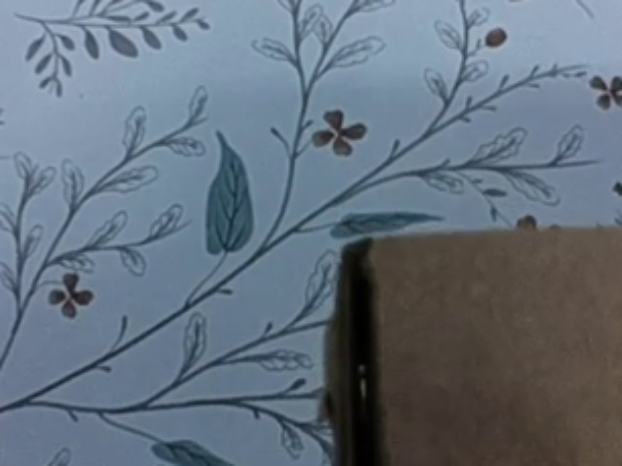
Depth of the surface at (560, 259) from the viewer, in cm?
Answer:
Around 6 centimeters.
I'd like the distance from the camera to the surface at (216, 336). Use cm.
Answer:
Around 18 centimeters.
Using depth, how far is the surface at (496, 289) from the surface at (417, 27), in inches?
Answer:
Around 6 inches.
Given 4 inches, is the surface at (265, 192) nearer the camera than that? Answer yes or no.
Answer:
No.
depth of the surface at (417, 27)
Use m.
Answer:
Around 0.20 meters.
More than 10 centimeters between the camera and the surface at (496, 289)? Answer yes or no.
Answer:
No.
